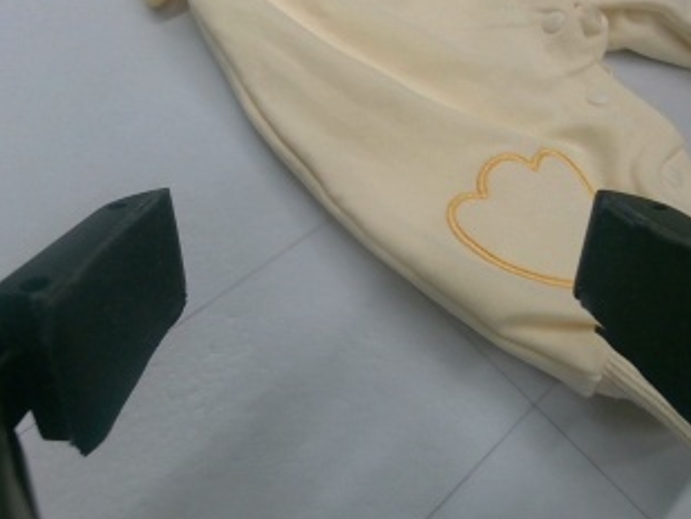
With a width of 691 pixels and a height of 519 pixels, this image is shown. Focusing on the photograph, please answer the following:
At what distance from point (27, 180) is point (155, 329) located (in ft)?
0.445

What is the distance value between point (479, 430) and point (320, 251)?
0.258ft

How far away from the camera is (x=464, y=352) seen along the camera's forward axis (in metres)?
0.157

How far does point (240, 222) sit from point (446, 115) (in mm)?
86

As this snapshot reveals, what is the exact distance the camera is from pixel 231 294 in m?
0.164

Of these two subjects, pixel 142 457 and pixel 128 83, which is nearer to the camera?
pixel 142 457

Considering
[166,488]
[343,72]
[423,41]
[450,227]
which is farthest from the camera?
[423,41]

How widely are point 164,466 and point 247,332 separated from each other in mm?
45

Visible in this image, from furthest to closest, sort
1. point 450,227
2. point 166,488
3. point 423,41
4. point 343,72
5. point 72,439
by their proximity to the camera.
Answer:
point 423,41 → point 343,72 → point 450,227 → point 166,488 → point 72,439

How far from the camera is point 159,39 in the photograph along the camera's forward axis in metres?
0.226

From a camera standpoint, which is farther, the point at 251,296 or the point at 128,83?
the point at 128,83

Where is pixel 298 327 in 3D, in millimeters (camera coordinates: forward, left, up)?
(159, 15, -22)

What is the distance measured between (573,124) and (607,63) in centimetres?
6.1

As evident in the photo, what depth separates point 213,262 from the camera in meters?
0.170

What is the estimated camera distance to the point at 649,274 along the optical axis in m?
0.079

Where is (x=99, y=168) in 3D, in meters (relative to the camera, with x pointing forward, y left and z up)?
(0.188, 0.095, 0.035)

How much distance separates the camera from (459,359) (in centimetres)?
15.6

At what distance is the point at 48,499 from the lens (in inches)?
5.17

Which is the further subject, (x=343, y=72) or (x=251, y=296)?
(x=343, y=72)

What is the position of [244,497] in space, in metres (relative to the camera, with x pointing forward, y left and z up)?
(0.134, 0.028, -0.066)

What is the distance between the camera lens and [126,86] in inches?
8.29

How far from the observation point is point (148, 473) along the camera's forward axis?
0.136m

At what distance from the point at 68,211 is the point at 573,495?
0.629ft
